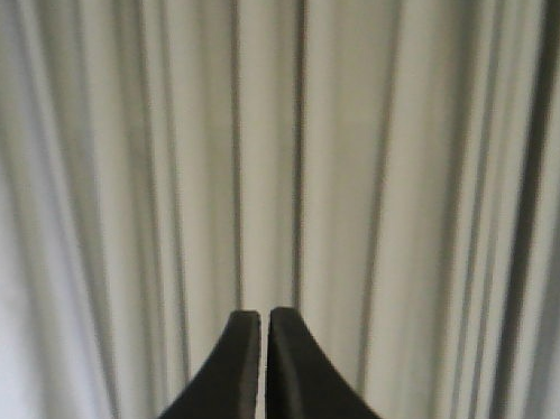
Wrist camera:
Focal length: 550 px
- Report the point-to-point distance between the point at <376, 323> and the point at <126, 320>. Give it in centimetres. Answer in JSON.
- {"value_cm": 45.2}
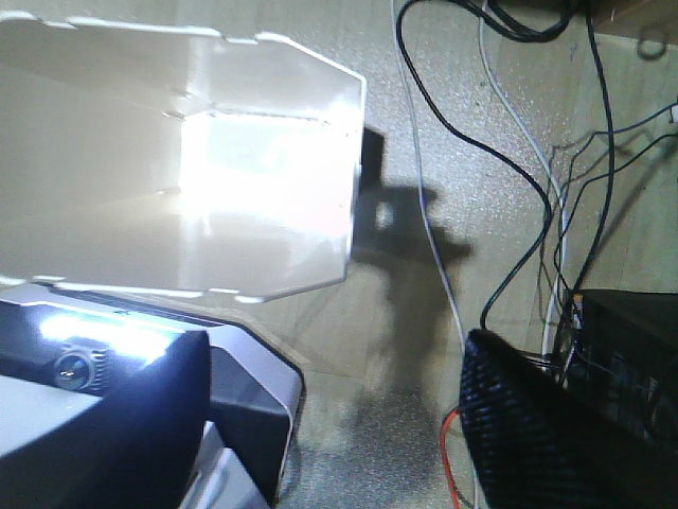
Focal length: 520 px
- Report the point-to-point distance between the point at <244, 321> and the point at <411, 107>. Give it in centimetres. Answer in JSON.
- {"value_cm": 43.4}
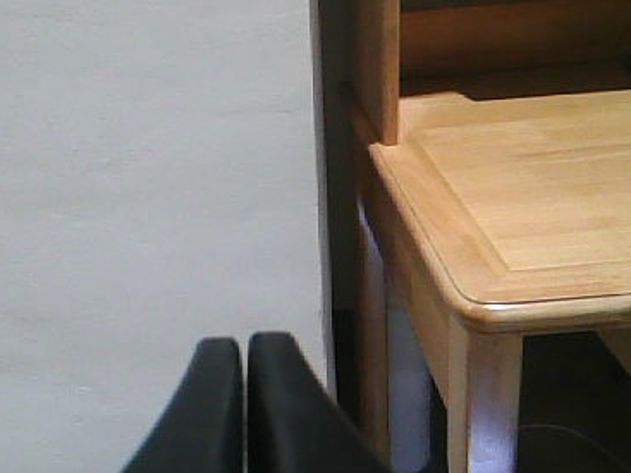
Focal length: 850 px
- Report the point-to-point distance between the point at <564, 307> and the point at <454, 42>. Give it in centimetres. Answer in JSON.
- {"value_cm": 52.3}
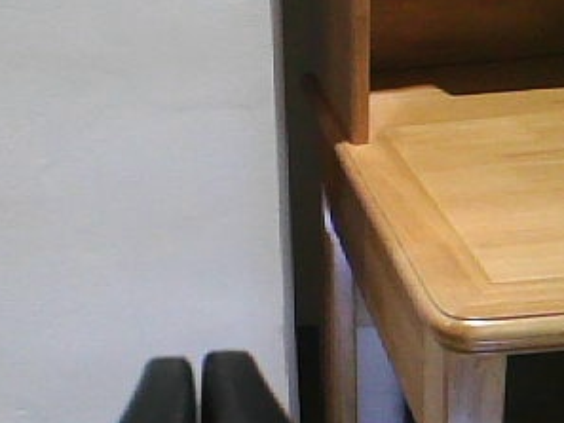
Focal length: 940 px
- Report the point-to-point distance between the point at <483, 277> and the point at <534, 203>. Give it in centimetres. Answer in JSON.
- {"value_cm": 12.1}
